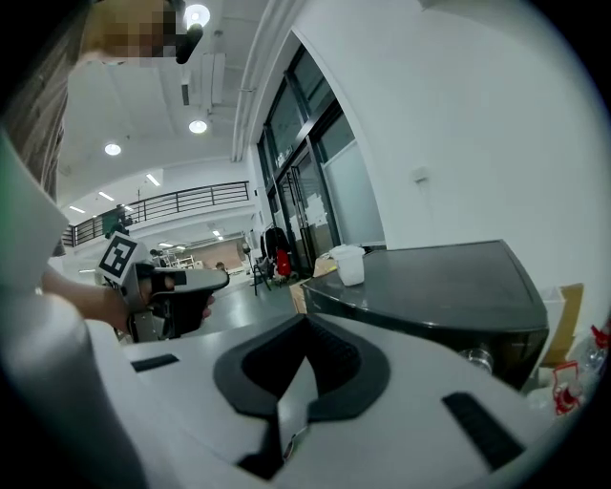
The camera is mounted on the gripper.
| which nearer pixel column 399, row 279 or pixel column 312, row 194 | Pixel column 399, row 279. |
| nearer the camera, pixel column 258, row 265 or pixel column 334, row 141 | Pixel column 334, row 141. |
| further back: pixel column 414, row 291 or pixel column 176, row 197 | Pixel column 176, row 197. |
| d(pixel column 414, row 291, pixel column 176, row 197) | 5.8 metres. |
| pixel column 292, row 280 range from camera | 3.4 metres. |
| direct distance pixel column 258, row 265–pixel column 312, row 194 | 2.1 metres. |
